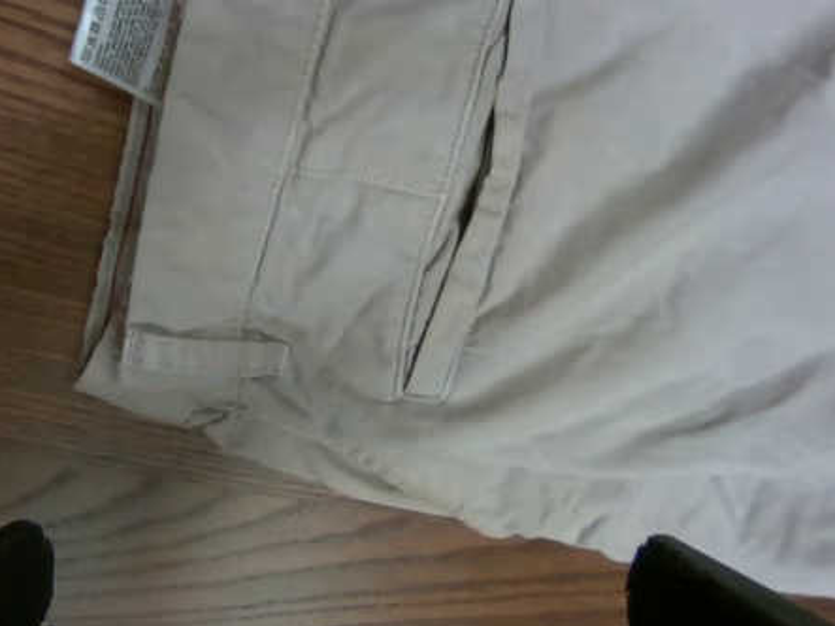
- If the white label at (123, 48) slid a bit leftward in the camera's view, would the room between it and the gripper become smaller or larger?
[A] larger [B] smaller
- A
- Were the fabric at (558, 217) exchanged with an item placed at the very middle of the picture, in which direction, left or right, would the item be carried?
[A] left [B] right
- B
